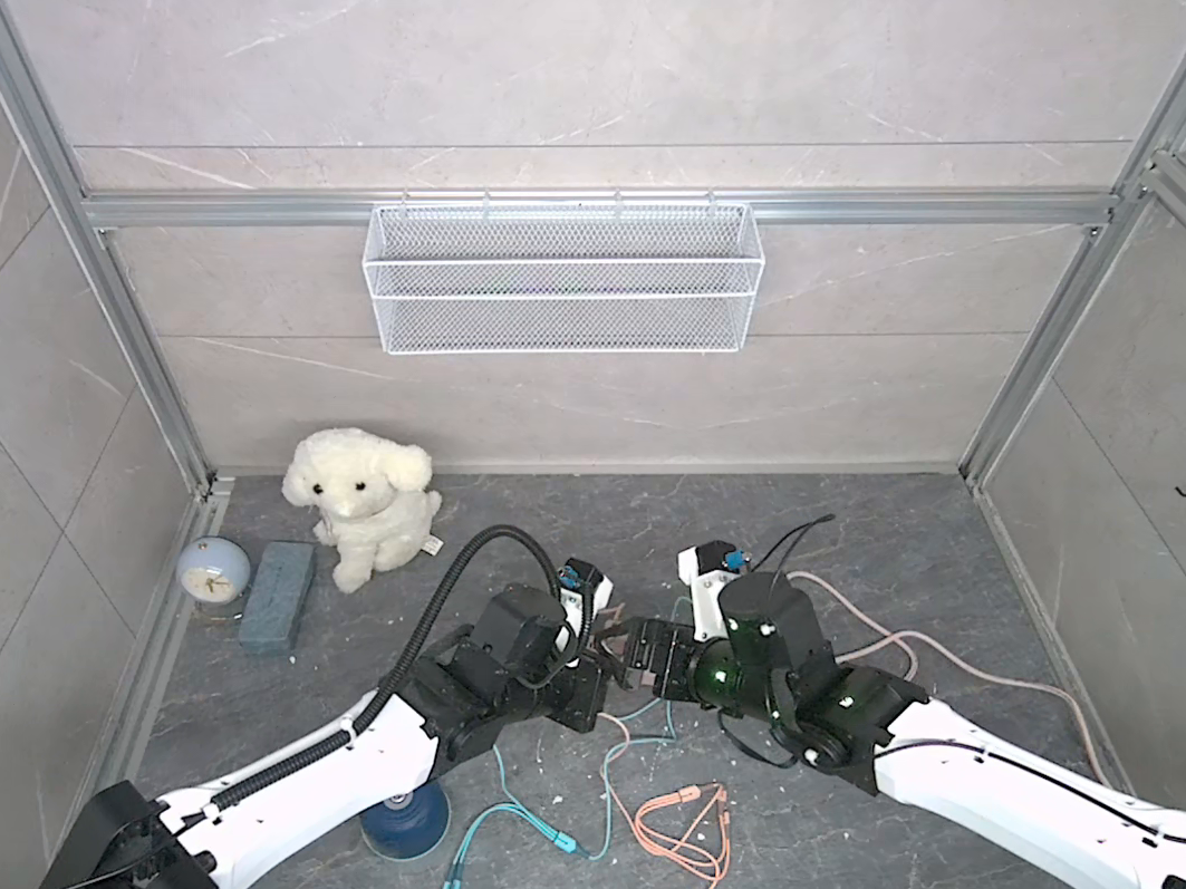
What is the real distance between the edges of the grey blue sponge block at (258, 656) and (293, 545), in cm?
16.1
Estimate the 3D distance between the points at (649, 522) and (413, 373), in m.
0.40
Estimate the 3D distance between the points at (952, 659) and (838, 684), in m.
0.49
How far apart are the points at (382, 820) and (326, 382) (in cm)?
62.1
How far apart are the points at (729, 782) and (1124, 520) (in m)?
0.57
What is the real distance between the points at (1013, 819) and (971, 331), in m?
0.79
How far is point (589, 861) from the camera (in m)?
0.87
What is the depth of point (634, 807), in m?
0.90
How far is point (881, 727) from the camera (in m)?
0.57
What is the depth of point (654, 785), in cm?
91.8
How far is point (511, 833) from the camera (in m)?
0.89
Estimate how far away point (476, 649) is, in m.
0.64
